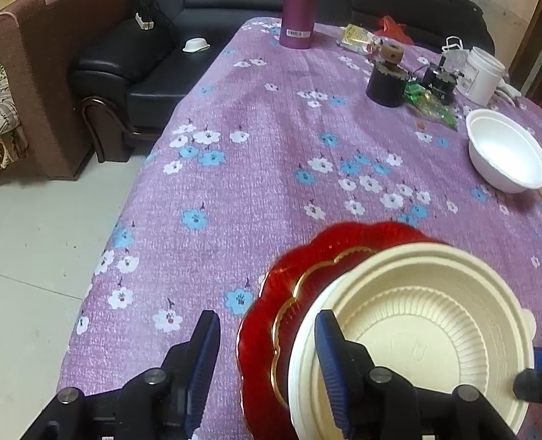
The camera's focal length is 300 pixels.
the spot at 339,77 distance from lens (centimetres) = 44.6
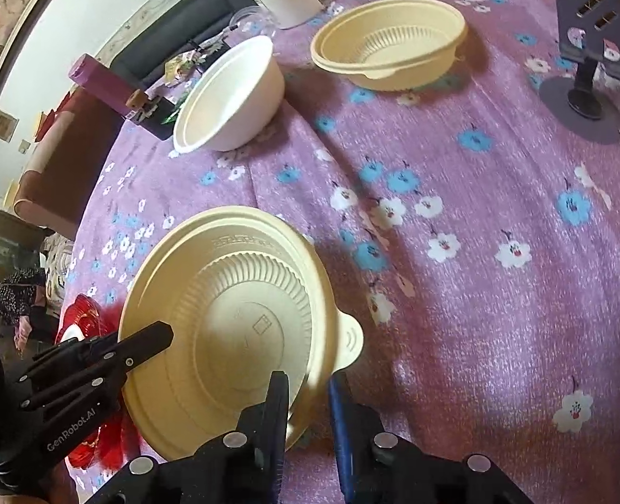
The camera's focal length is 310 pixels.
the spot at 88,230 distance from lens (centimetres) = 44.2
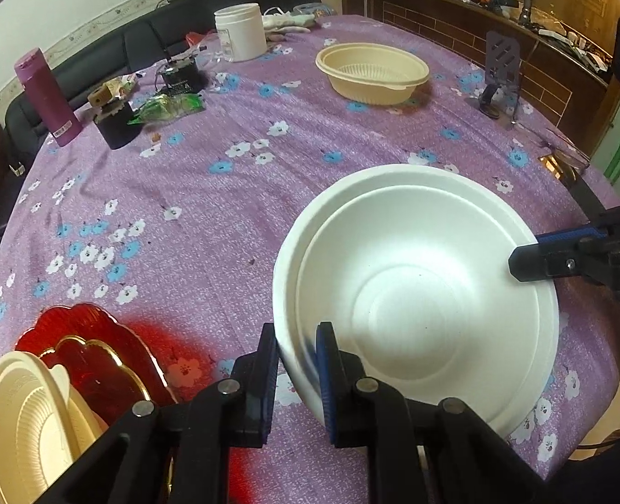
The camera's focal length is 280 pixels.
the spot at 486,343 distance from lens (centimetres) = 13.9
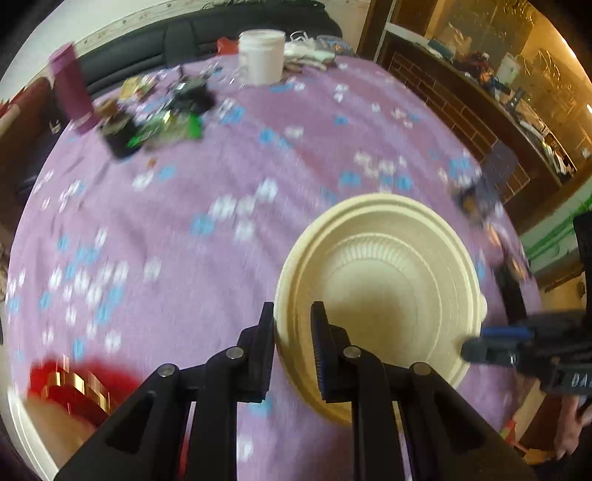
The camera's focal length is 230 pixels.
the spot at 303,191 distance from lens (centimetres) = 23.8
